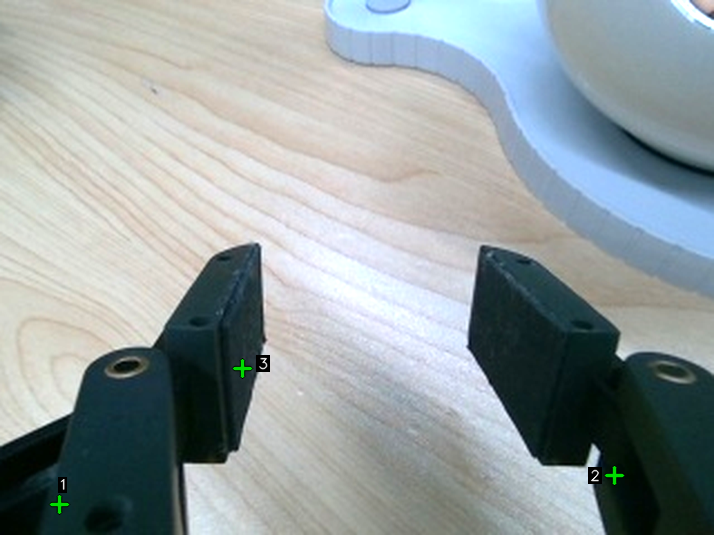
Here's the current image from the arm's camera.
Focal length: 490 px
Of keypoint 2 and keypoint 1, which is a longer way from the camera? keypoint 2
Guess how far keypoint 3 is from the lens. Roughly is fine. 8 centimeters
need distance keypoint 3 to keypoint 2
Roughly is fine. 6 centimeters
